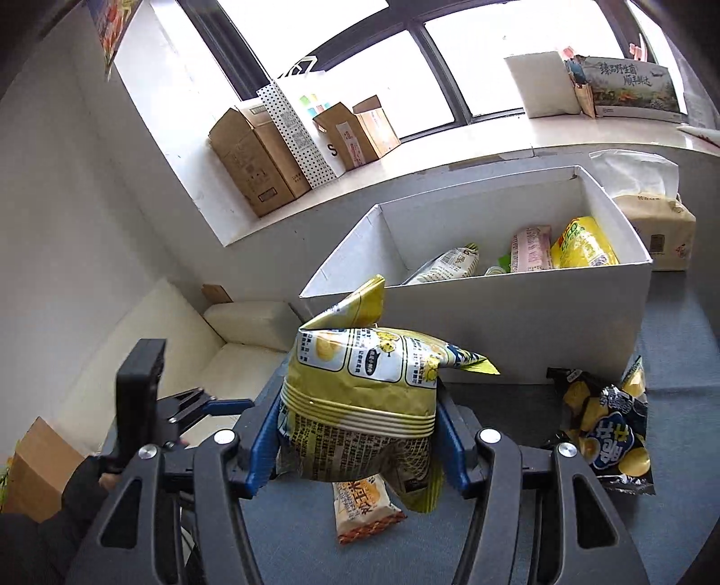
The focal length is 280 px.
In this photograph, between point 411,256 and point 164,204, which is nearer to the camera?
point 411,256

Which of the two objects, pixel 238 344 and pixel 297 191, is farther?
pixel 238 344

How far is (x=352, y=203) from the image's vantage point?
1.689 feet

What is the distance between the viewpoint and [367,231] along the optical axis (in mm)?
356

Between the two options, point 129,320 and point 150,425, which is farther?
point 129,320

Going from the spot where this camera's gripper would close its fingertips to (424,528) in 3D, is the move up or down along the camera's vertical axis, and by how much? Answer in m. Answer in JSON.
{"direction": "down", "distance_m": 0.126}

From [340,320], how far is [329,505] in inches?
7.71

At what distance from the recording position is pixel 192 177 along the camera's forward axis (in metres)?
0.741

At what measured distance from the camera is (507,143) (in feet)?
1.134

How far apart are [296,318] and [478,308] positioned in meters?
0.805

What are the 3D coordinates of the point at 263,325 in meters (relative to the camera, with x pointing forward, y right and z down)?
(0.904, -0.308, 0.047)

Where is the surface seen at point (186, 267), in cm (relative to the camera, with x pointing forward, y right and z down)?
(117.2, -82.8, -21.9)

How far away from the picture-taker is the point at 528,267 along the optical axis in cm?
23.4

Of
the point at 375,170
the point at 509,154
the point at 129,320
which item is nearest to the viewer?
the point at 509,154

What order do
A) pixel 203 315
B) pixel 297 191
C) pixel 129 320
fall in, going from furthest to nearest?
pixel 203 315 > pixel 129 320 > pixel 297 191

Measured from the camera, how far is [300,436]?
86 mm

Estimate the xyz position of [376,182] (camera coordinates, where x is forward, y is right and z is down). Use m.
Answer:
(0.471, 0.040, -0.239)

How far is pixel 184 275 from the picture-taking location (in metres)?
1.187

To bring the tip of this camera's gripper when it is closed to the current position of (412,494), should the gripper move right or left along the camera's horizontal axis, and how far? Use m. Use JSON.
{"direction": "right", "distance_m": 0.023}

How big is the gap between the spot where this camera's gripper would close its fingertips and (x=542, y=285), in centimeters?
12.3

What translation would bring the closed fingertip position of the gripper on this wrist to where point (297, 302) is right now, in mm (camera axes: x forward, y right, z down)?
(747, -186, -67)

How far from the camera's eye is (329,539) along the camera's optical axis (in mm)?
175

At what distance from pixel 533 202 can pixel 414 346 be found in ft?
0.971

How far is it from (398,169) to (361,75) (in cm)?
64.3

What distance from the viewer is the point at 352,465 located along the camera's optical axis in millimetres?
87

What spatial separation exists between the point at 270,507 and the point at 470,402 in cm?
22.4

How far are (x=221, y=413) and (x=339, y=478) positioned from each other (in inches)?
9.27
